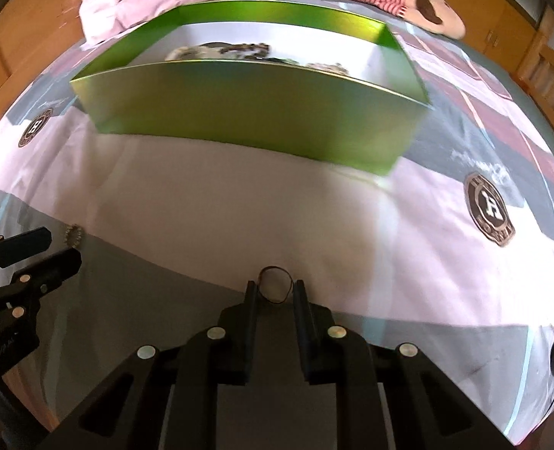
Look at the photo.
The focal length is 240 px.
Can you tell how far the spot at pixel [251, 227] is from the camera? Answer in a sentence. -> From the lens, the spot at pixel [251, 227] is about 14.2cm away.
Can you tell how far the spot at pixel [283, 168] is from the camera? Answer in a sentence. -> From the lens, the spot at pixel [283, 168] is about 16.1cm away.
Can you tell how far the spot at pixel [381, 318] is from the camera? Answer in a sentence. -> From the lens, the spot at pixel [381, 318] is about 12.2cm away.
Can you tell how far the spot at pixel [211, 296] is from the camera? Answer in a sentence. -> From the lens, the spot at pixel [211, 296] is about 12.4cm away.
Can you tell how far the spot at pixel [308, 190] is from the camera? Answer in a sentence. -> From the lens, the spot at pixel [308, 190] is about 15.5cm away.
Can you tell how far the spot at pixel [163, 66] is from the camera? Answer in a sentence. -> From the lens, the spot at pixel [163, 66] is about 10.8cm away.
